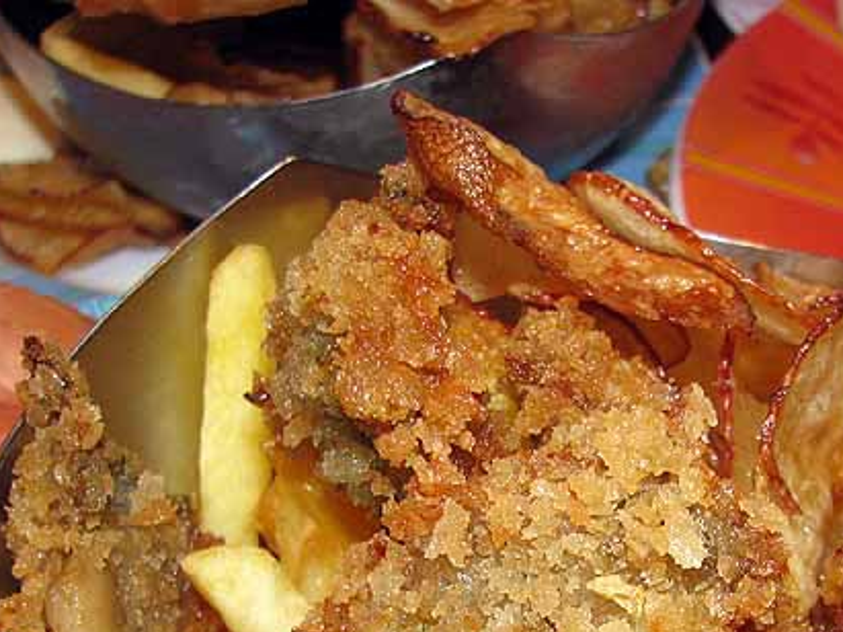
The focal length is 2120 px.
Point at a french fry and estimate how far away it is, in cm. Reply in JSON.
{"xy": [230, 397], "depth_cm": 29.9}
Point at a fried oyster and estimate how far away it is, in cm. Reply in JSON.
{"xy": [483, 616], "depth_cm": 26.1}
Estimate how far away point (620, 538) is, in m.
0.263
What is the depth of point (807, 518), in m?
0.278
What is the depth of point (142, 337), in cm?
30.0
